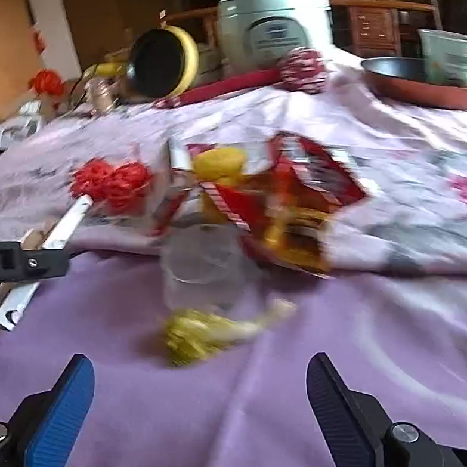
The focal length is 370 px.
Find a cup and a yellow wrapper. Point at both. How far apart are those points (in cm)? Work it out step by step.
Cup: at (201, 270), depth ~ 19.7 cm
Yellow wrapper: at (201, 331), depth ~ 18.7 cm
Offset in the image plane ~ 3.1 cm
Depth offset = 19.7 - 18.7 = 1.0 cm
Straight-line distance = sqrt(offset in the image plane**2 + depth offset**2) = sqrt(3.1**2 + 1.0**2) = 3.3 cm
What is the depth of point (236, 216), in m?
0.213
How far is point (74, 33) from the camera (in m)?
2.124
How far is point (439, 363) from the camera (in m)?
0.150
